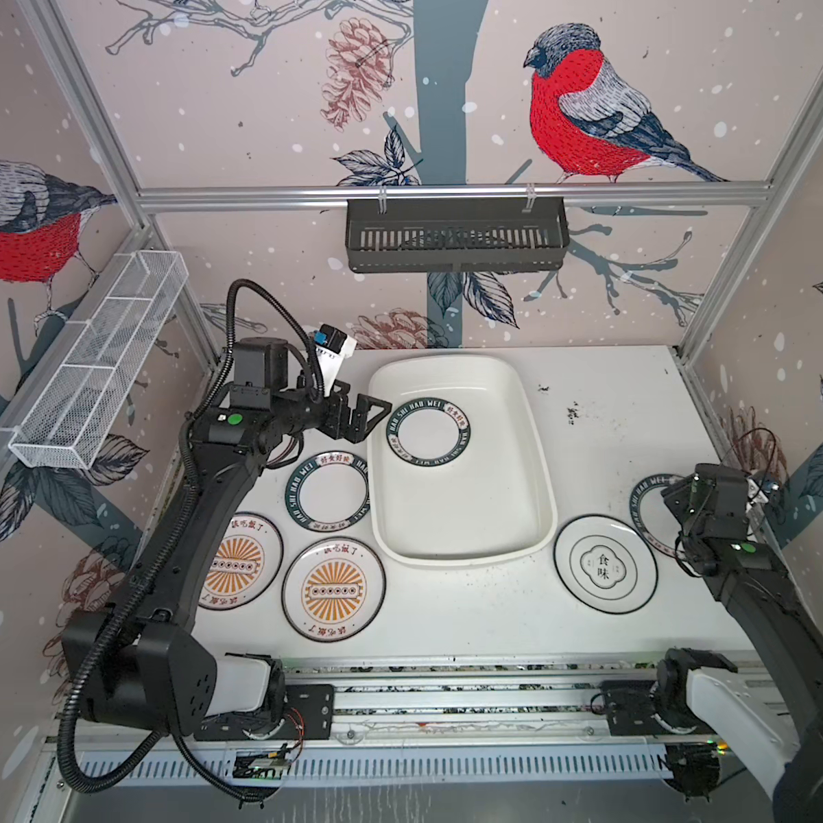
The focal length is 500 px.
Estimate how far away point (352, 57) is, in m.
0.805
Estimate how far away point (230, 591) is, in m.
0.868
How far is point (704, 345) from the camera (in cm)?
121.1
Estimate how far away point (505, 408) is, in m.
1.108
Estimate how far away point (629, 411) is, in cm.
112.5
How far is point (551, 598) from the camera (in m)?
0.863
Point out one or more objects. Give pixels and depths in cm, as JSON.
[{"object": "white plate black emblem", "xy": [606, 563], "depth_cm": 88.6}, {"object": "white wire mesh basket", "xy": [79, 404], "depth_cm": 73.8}, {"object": "green rim plate", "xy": [328, 492], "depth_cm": 100.9}]
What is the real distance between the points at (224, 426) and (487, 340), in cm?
82.1
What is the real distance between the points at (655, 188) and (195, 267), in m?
0.942
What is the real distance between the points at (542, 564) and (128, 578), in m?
0.675
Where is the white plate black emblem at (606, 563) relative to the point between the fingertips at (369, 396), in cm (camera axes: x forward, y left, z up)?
11.2, -40.9, -29.6
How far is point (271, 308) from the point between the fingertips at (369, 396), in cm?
20.2
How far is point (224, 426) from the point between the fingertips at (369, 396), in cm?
26.6
